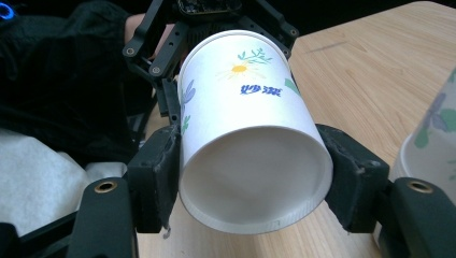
How long would the cup at pixel x=257, y=163 be if I held it up to a ruler? Report lengths in metres. approx. 0.088 metres
How wide does the hand have to open to take the cup at pixel x=257, y=163? Report lengths in metres. approx. 0.045 metres
How far is the cup at pixel x=257, y=163 from me, looking through this camera? Report lengths in metres. approx. 0.075 metres
